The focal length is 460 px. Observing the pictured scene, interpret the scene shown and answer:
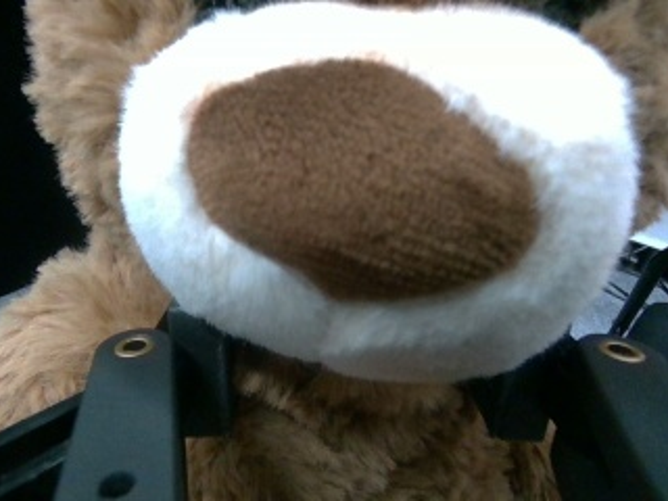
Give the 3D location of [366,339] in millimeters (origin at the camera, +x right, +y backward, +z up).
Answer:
(4, -60, -12)

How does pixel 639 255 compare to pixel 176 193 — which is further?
pixel 639 255

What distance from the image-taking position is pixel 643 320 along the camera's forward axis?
89.7 centimetres

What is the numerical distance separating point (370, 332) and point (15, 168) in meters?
1.365

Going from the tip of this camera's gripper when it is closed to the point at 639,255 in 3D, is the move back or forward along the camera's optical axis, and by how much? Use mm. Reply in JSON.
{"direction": "forward", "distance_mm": 1688}

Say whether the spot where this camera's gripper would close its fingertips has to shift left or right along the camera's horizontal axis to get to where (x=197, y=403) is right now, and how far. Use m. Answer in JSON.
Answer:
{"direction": "left", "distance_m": 0.024}

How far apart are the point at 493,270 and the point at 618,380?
1.19 inches

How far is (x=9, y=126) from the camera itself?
3.490ft

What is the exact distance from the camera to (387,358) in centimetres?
6.1

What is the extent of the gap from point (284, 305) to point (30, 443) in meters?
0.043

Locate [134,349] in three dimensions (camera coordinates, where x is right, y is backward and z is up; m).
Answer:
(-0.033, -0.073, -0.016)

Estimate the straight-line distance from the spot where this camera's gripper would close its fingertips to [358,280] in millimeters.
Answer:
58

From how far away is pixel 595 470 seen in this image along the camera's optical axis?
6.8 centimetres

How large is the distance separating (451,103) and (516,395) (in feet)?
0.169

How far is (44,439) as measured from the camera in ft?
0.209

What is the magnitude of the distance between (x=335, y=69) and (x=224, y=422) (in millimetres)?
59

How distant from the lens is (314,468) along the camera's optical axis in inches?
3.18

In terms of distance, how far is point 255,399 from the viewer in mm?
82

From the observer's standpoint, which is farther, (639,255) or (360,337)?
(639,255)

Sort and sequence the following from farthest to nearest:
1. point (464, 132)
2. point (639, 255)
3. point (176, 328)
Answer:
1. point (639, 255)
2. point (176, 328)
3. point (464, 132)

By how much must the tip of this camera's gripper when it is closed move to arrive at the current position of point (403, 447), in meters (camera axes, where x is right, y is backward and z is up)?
(0.012, 0.030, -0.029)

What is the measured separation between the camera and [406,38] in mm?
52

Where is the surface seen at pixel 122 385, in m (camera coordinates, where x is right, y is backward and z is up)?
(-0.030, -0.062, -0.019)

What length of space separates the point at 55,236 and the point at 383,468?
1.465m

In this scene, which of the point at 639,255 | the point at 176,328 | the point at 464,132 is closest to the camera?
the point at 464,132

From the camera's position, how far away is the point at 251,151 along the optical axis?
0.053 metres

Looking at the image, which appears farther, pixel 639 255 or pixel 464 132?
pixel 639 255
